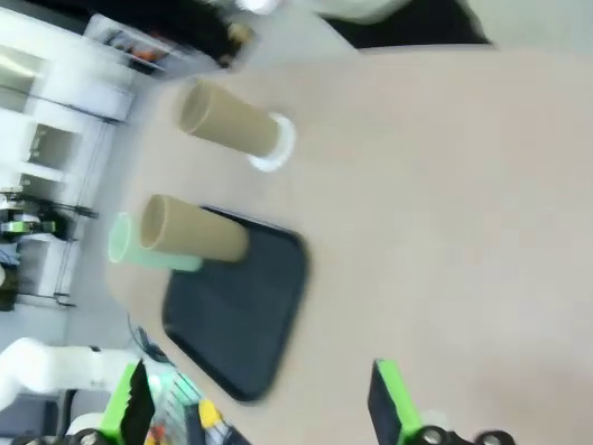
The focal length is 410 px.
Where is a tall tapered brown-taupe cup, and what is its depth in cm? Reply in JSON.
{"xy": [176, 225], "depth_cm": 55.4}
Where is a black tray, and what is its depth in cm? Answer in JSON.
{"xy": [229, 312], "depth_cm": 65.7}
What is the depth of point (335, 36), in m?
1.794
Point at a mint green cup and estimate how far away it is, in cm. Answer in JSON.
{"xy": [123, 247], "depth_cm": 68.7}
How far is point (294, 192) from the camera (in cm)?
59.1
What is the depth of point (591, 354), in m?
0.264
